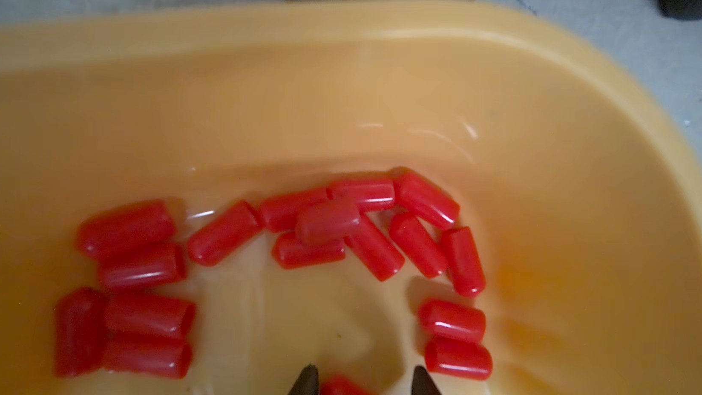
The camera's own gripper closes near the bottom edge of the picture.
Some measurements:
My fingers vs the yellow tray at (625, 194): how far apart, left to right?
Right: 0.046m.
